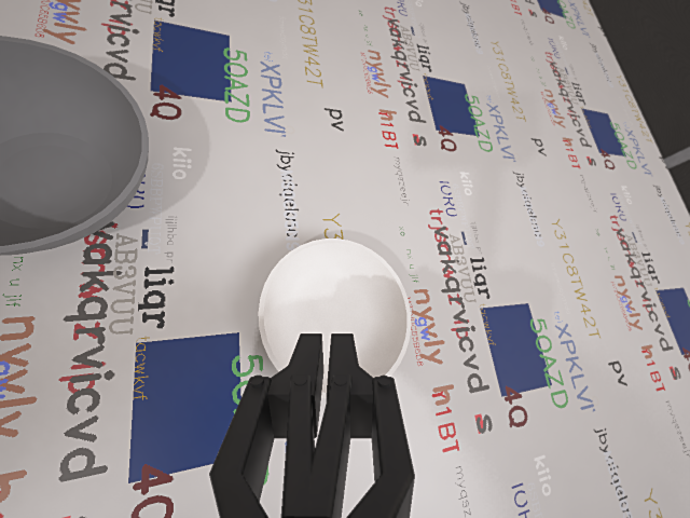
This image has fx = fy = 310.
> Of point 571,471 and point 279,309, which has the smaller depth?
point 279,309
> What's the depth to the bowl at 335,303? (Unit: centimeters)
21.4
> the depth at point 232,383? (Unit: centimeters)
18.3
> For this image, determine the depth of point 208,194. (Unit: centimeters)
21.3
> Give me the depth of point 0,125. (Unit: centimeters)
17.6
